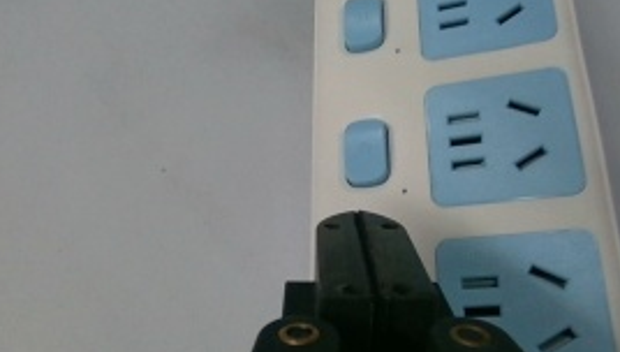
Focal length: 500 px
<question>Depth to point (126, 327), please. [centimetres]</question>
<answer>17.0 cm</answer>
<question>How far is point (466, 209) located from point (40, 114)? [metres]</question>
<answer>0.194 m</answer>
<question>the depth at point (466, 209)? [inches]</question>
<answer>4.7 in</answer>
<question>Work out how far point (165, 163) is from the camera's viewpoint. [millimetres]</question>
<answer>192 mm</answer>
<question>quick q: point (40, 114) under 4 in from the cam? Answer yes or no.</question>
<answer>no</answer>
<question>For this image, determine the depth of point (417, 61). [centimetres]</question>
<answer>13.9 cm</answer>
